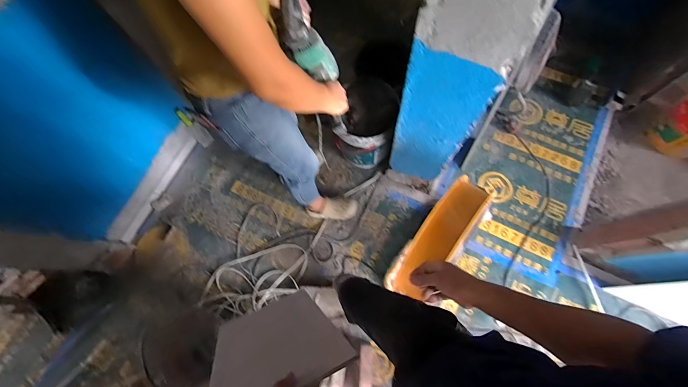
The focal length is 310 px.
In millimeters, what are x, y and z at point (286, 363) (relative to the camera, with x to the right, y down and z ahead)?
(-141, 415, 752)

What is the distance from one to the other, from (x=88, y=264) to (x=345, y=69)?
1838mm

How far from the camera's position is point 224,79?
65.4cm

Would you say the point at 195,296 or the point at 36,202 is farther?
the point at 195,296

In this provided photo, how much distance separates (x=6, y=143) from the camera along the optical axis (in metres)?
0.984

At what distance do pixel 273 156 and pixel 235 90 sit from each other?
0.295 meters

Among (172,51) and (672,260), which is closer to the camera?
(172,51)

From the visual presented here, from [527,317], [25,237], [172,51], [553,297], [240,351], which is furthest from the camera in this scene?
[553,297]

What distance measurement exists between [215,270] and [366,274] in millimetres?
743

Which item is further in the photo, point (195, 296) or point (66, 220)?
point (195, 296)

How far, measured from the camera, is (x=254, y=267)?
1510 mm

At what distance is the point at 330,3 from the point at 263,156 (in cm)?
141.2

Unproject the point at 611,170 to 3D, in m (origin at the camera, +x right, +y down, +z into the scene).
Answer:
(1.471, -0.129, 1.692)

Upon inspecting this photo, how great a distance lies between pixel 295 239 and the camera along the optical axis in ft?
5.078

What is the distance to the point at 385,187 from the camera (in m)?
1.609

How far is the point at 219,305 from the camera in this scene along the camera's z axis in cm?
141.9

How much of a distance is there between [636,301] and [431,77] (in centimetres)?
139.7

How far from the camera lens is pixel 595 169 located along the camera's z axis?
1626mm

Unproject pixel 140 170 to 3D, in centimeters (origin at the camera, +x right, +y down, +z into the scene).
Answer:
(-98.5, -11.4, 149.0)

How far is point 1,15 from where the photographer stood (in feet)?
2.754

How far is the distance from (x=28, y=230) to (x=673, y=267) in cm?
234.7

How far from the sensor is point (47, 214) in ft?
3.929

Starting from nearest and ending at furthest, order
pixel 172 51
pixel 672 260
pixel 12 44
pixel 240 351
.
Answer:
pixel 172 51 < pixel 240 351 < pixel 12 44 < pixel 672 260
